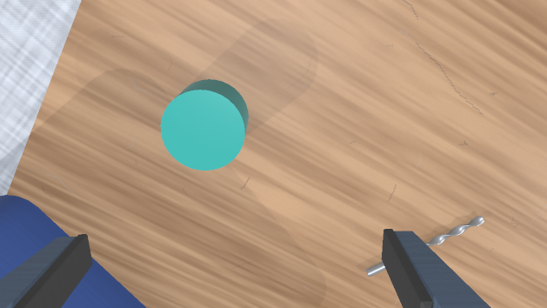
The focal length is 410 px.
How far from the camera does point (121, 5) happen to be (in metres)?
0.18

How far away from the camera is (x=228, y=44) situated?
0.19 meters

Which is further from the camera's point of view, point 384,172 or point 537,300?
point 537,300

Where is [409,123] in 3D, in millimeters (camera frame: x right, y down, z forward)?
(66, -14, 198)

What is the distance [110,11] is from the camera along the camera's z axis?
0.18m

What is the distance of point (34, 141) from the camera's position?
203 mm

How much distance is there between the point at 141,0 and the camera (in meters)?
0.18

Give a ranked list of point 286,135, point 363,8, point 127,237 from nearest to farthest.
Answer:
1. point 363,8
2. point 286,135
3. point 127,237

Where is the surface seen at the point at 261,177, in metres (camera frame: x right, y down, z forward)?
(-0.006, 0.012, 0.208)

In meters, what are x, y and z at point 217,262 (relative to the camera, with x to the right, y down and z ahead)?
(-0.031, 0.060, 0.226)

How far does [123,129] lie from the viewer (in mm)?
200

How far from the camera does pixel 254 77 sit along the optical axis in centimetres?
19.1

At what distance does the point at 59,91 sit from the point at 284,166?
0.372 ft

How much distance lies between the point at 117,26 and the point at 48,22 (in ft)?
0.10

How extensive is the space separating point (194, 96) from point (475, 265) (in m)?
0.18

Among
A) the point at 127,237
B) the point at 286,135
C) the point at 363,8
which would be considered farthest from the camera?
the point at 127,237

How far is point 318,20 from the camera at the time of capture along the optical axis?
0.596 feet

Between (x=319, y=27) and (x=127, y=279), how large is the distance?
0.557 feet

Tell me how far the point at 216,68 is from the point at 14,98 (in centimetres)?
9.9

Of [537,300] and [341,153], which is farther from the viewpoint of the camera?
[537,300]

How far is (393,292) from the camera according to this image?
23.2 centimetres

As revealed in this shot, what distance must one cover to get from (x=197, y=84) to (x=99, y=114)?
0.177ft

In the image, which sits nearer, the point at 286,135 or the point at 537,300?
the point at 286,135
